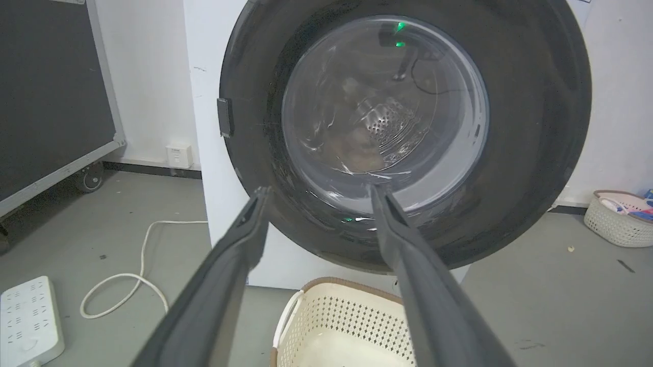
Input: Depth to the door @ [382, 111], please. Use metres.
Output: About 0.456 metres
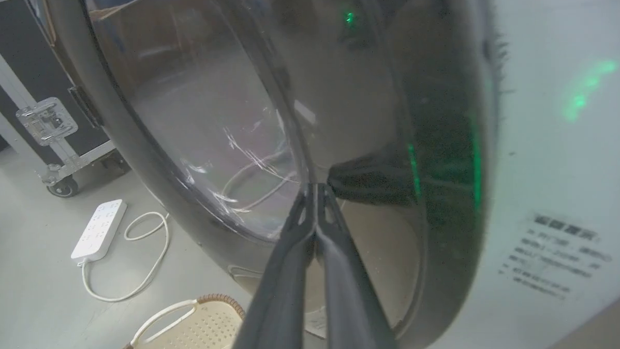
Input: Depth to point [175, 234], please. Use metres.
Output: About 0.771 metres
